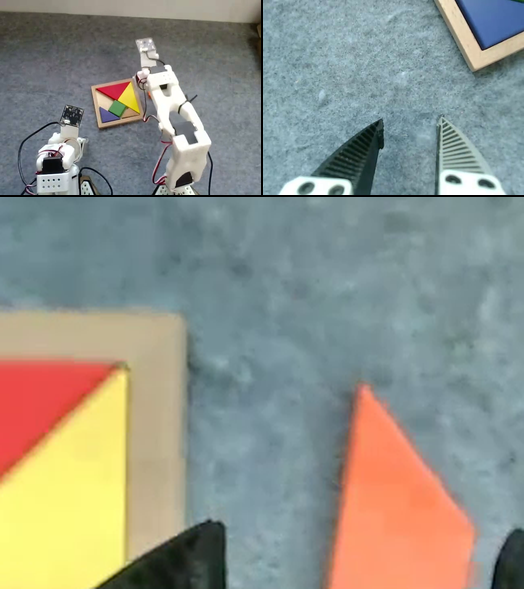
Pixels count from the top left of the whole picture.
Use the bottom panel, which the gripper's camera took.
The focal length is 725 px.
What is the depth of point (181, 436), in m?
0.14
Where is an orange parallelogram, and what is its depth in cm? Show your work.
Pixel: (398, 577)
Opposite edges: (330, 567), (467, 587)
Apparent size = √((467 − 330)² + (587 − 567)²) = 138 px
Real size ≈ 2.7 cm
Depth = focal length × real size ÷ apparent size = 725 × 2.7 ÷ 138 = 14.2 cm
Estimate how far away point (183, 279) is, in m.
0.15
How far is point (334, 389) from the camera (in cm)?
14.7
